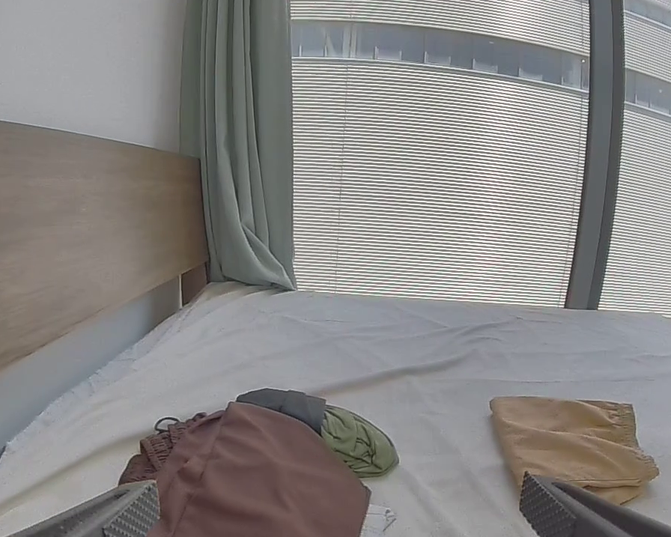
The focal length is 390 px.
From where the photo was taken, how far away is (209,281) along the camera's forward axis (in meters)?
1.455

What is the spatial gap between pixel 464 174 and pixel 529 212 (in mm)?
340

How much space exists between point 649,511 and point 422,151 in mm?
1355

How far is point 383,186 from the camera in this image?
149.2cm

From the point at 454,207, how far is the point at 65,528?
1588 millimetres

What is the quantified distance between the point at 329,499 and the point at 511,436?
316mm

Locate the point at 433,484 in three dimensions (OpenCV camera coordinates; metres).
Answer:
(0.138, 0.301, 0.488)

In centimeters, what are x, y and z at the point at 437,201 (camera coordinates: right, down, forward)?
(40.7, -27.1, 151.5)

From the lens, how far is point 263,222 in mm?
1395

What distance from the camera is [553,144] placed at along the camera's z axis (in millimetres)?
1505

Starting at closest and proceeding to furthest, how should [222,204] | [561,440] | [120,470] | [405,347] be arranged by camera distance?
[120,470], [561,440], [405,347], [222,204]

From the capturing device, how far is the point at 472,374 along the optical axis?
0.827 meters

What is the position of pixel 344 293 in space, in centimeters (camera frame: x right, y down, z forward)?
(3.8, 10.2, 156.1)

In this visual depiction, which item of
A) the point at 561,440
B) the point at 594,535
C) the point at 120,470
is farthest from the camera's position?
the point at 561,440

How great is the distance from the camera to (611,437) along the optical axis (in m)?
0.511

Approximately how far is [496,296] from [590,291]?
0.420m

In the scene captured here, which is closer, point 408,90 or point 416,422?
point 416,422

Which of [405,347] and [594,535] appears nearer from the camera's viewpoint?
[594,535]

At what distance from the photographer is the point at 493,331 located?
44.66 inches

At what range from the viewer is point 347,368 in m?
0.824

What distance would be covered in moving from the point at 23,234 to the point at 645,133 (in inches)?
85.44

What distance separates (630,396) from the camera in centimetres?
72.0

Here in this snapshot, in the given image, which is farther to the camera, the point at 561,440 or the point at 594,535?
the point at 561,440
